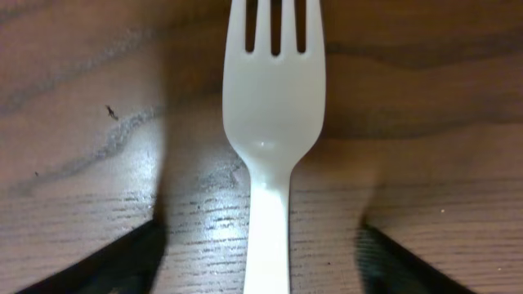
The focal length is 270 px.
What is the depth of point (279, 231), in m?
0.094
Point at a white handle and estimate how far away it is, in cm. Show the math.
Pixel: (267, 248)
Opposite edges: (249, 232), (288, 232)
Span in the image = 288 − 249 = 39 px
Real span ≈ 1.4 cm
Distance from the camera = focal length × real span ÷ span in the image = 270 × 1.4 ÷ 39 = 9.7 cm
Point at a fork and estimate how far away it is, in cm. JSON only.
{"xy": [273, 84], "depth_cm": 7.0}
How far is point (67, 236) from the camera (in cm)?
9.7
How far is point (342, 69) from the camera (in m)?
0.073
